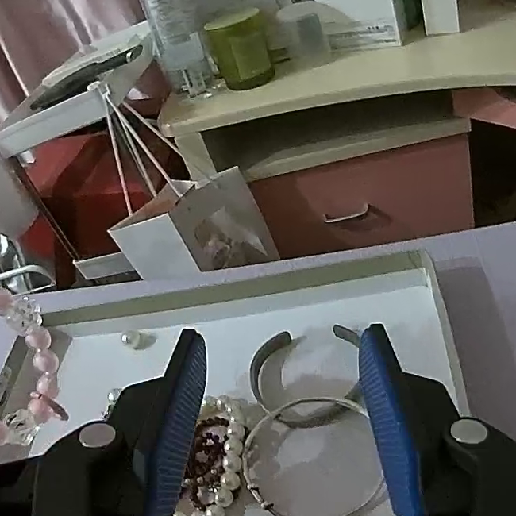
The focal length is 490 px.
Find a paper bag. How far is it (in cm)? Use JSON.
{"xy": [189, 225], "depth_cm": 61.3}
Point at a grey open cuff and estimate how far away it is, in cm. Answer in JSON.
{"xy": [275, 368], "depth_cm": 27.3}
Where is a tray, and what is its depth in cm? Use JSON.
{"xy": [434, 321], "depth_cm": 26.3}
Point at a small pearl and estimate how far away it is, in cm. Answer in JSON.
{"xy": [131, 339], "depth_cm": 31.9}
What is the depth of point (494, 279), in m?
0.28
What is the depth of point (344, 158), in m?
0.65
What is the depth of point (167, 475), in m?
0.08
